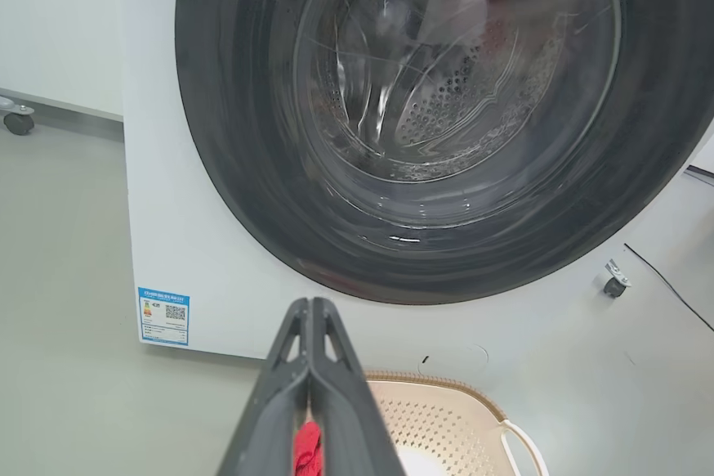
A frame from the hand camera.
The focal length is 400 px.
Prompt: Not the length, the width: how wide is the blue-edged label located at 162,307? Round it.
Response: 7 centimeters.

